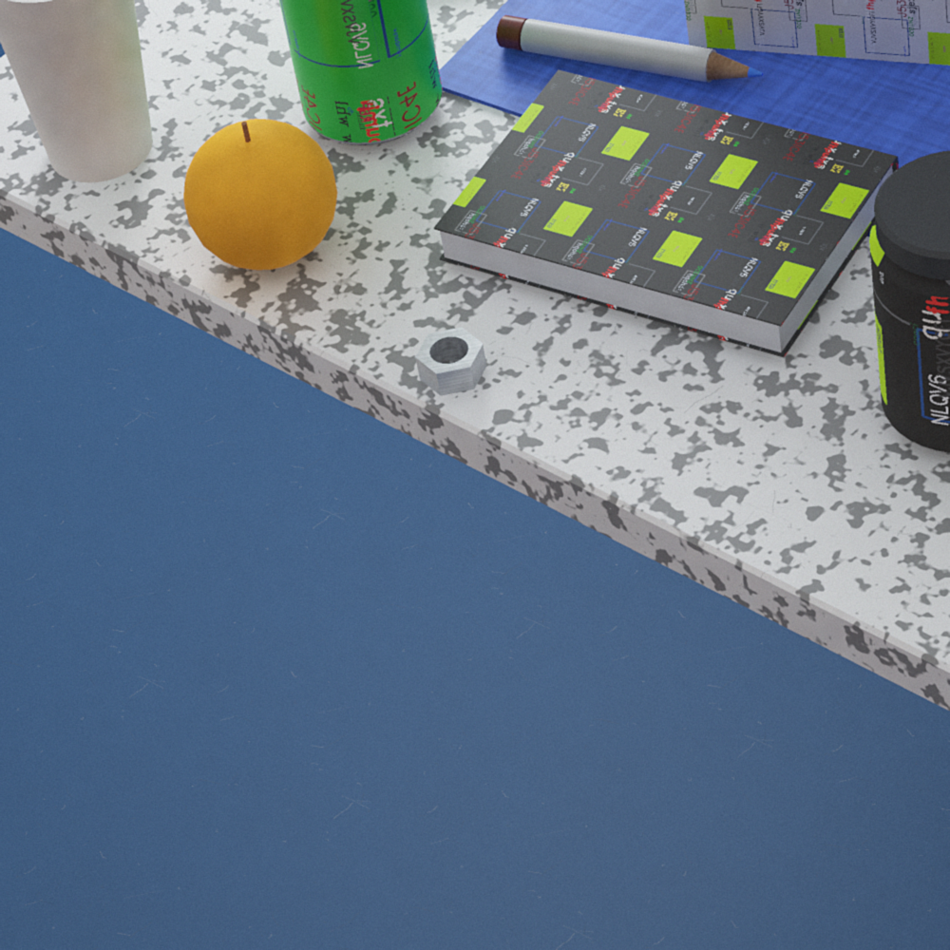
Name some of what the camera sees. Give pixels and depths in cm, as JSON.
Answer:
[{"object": "marker", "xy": [617, 49], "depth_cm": 168.7}]

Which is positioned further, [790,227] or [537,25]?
[537,25]

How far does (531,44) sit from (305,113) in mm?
111

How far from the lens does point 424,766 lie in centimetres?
228.9

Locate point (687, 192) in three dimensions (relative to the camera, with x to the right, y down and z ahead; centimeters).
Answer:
(9.3, -12.4, 160.1)

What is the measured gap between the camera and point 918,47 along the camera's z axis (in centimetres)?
166.4

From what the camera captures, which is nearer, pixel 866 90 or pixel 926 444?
pixel 926 444

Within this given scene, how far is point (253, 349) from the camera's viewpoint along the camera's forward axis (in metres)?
1.63

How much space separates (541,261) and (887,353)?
183 mm

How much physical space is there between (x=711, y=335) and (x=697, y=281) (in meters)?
0.02

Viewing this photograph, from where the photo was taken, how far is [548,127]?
5.395 ft

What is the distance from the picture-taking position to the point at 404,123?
65.91 inches

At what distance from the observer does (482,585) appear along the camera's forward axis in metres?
2.39

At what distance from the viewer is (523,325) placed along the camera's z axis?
158.7cm

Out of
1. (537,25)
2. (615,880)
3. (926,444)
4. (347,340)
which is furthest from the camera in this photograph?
(615,880)

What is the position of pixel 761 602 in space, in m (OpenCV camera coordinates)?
(0.116, 0.052, 1.478)

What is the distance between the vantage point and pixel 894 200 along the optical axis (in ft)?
4.73

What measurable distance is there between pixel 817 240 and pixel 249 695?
870 millimetres
